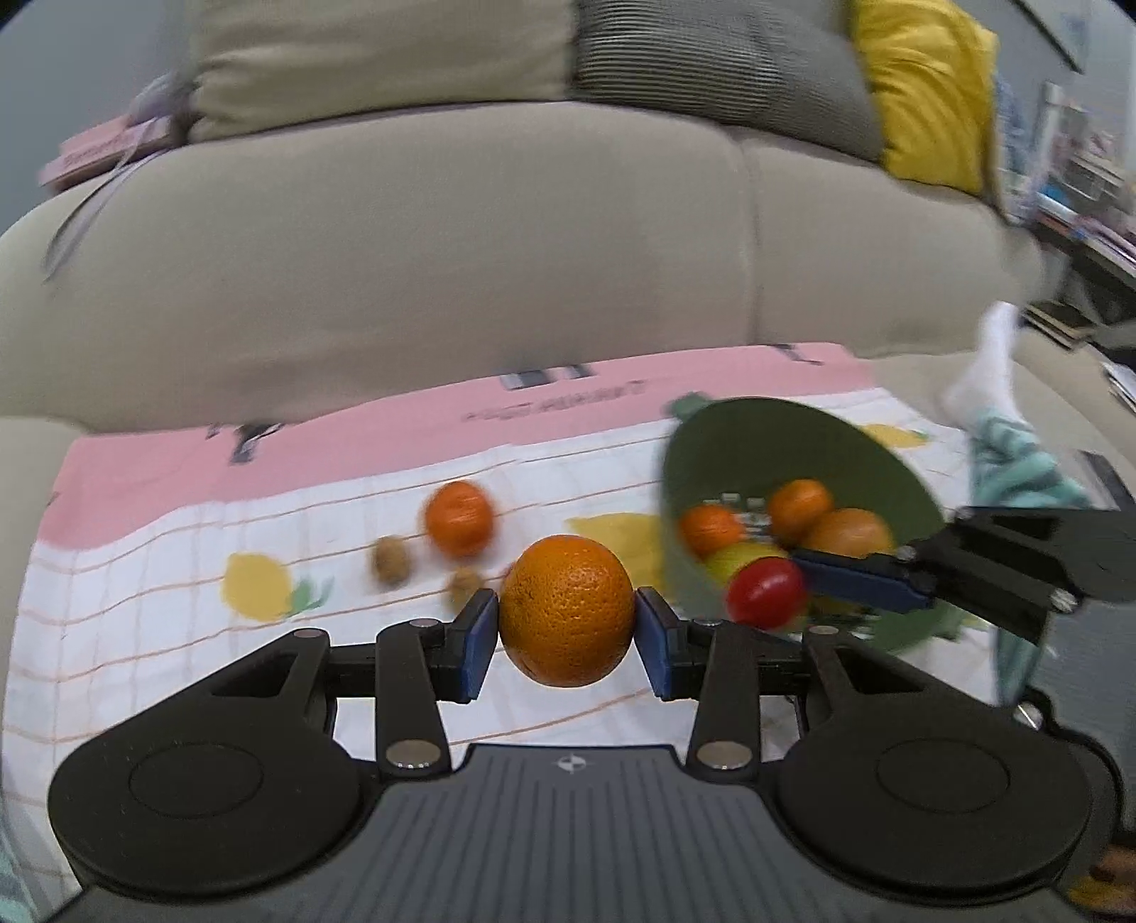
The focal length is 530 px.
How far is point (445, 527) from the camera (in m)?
0.305
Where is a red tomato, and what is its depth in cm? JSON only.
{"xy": [765, 602], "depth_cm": 16.4}
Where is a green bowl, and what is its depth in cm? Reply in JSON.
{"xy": [853, 441], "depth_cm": 33.5}
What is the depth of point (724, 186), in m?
0.527
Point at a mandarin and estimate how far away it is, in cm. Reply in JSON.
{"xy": [460, 519], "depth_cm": 30.6}
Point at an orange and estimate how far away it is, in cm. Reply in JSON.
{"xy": [566, 611], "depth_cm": 12.9}
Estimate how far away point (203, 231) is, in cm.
36.6
